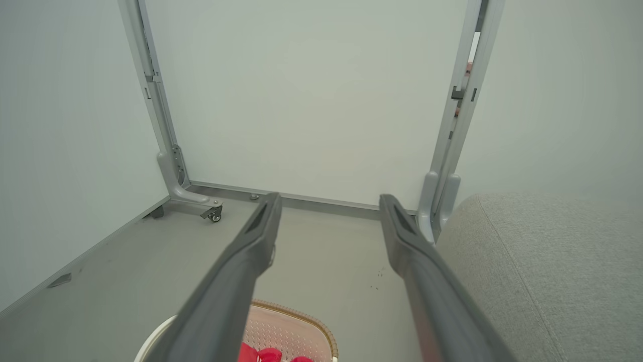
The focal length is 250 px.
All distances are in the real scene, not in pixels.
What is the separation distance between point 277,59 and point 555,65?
741 mm

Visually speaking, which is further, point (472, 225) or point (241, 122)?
point (241, 122)

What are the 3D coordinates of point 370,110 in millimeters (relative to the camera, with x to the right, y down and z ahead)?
(155, -214, 748)

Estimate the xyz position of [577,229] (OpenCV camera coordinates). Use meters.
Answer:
(0.379, 0.071, 0.346)

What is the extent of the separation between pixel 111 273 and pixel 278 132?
659mm

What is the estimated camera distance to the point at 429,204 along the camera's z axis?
0.822 meters

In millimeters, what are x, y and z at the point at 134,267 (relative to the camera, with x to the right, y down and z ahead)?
(-556, 261, 727)

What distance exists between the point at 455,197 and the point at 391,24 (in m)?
0.550

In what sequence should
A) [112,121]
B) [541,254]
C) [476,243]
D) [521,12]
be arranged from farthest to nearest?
[112,121], [521,12], [476,243], [541,254]

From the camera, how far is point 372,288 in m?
0.669

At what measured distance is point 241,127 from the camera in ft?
2.861

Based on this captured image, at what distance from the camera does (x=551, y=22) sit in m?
0.557

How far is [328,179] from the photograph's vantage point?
888 mm

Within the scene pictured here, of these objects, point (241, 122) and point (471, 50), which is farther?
point (241, 122)

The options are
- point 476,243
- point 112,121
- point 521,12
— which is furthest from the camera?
point 112,121

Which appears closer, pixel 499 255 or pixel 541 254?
pixel 541 254

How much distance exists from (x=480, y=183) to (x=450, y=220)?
0.334 meters

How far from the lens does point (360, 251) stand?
78.9 cm

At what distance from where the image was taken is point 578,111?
0.620 meters

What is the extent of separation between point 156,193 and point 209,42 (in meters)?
0.539

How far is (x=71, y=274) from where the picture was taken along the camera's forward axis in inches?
27.43

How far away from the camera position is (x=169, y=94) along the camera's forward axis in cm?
87.5

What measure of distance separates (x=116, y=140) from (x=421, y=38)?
0.897 metres
